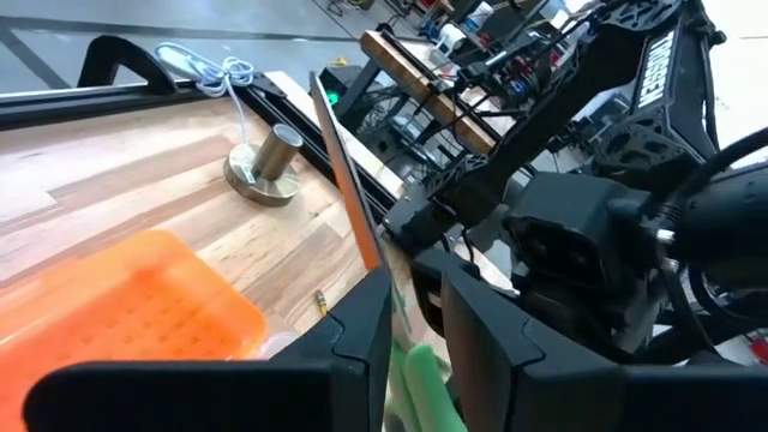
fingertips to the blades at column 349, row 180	4.4 cm
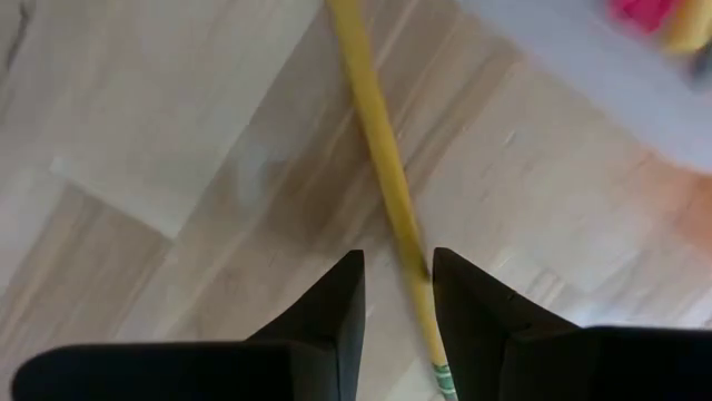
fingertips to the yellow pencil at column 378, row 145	3.6 cm
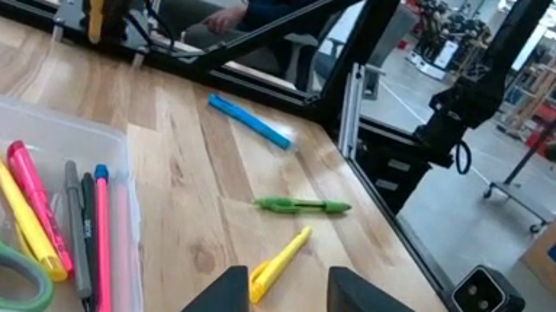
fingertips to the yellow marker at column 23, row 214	24.8 cm
